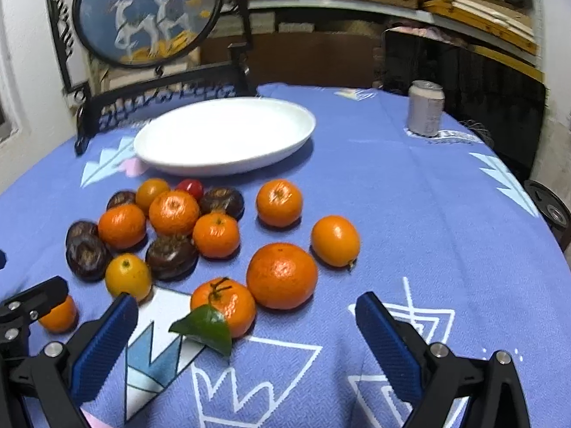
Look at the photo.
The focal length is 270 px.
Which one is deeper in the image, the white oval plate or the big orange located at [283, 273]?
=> white oval plate
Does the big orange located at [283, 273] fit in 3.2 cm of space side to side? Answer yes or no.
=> No
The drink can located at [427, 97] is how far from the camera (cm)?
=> 32.6
